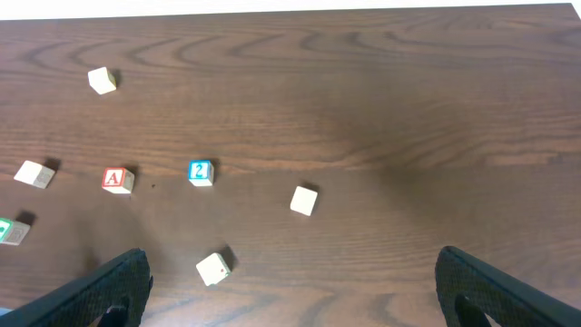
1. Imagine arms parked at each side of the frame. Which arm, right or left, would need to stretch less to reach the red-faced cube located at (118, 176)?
Left.
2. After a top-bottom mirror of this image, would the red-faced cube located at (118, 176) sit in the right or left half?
Left.
